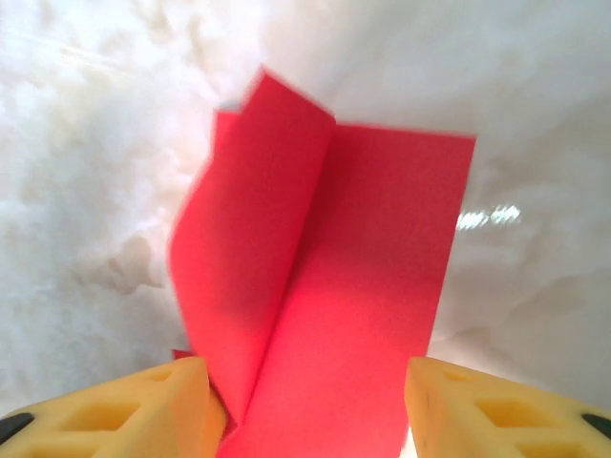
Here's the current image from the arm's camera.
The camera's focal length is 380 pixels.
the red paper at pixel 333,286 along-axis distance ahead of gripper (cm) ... 3
